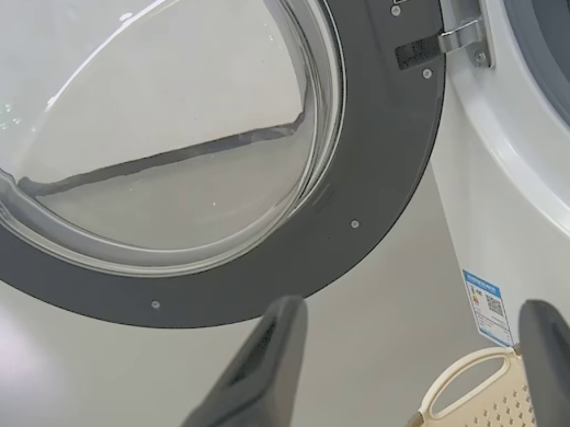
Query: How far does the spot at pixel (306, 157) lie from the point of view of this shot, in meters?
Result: 0.450 m.
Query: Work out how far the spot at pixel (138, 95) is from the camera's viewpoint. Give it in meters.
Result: 0.403 m.
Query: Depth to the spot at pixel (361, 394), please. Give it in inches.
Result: 27.0 in.
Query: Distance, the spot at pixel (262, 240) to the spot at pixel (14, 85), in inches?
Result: 8.3 in.
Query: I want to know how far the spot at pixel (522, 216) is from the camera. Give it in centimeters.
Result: 45.9 cm.
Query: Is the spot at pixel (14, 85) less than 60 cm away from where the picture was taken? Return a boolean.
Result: True
